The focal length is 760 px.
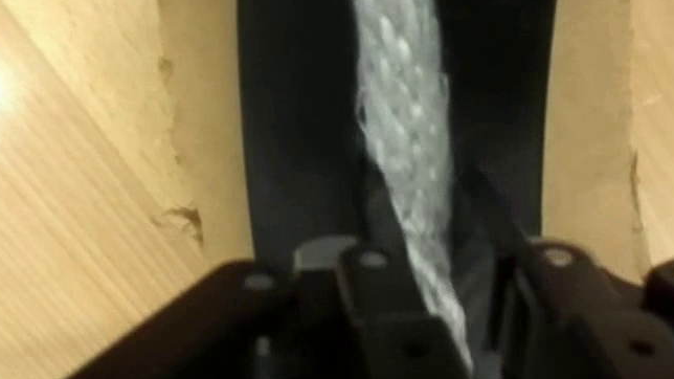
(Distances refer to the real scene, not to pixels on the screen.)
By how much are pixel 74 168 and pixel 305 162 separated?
10.6cm

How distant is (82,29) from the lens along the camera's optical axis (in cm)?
22.9

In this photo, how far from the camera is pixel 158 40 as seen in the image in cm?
23.0

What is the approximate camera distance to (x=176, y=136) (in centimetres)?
22.9

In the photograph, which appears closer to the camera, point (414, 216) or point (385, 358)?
point (385, 358)

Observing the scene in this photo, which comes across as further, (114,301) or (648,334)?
(114,301)

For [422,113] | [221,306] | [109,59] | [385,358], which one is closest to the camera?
[385,358]

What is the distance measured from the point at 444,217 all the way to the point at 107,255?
0.448 ft

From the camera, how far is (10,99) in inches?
9.38

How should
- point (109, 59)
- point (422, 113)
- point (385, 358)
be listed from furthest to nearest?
point (109, 59), point (422, 113), point (385, 358)

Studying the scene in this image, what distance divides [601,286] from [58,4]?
178 mm

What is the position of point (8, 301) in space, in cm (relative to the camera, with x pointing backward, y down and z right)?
(-26.6, 4.0, -11.7)

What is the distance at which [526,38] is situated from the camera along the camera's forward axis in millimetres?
165

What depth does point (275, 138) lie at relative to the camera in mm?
175

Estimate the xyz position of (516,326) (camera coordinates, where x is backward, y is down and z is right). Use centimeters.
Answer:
(-13.0, 2.3, 3.0)

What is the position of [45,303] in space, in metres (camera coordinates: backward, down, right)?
(-0.266, 0.040, -0.104)

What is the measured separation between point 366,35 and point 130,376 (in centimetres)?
8.9

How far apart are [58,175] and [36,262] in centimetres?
3.5

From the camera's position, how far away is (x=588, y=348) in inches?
3.99

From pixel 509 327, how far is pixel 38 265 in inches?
7.22

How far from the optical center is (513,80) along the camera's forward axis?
168 millimetres

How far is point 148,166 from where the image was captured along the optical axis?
0.805 feet

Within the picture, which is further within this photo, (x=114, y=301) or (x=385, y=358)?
(x=114, y=301)
